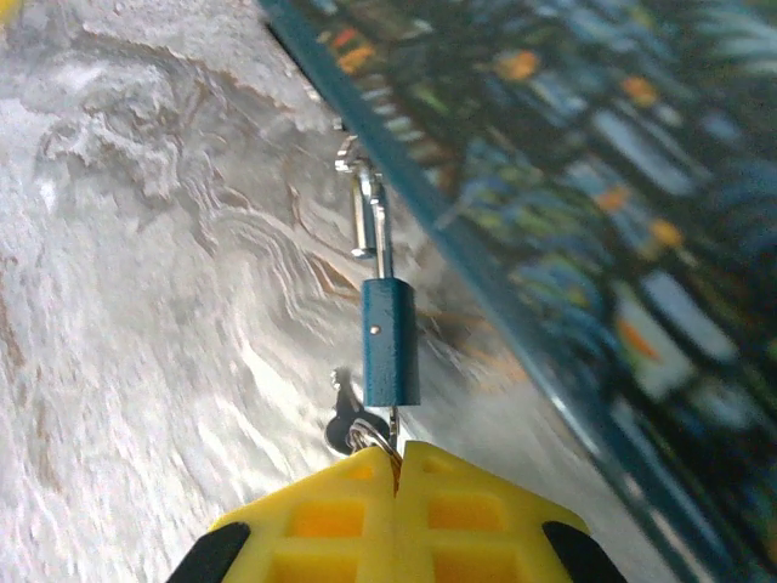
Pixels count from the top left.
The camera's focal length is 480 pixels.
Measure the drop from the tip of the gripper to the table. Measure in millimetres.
16mm
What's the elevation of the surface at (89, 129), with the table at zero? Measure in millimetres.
0mm
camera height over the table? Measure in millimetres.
109mm
